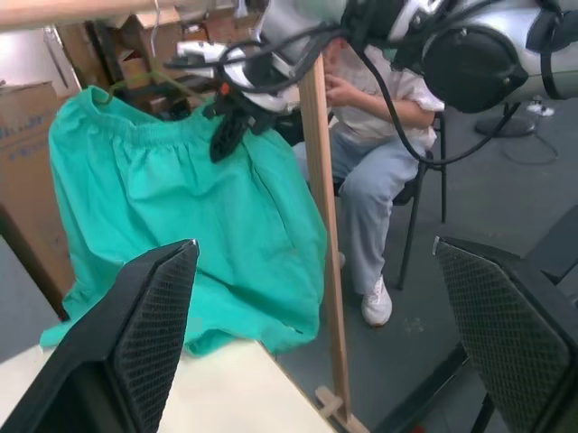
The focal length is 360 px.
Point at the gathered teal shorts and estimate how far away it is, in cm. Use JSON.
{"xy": [172, 225], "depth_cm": 41.7}
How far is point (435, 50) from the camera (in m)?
0.277
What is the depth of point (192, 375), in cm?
31.3
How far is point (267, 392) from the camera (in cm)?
29.0
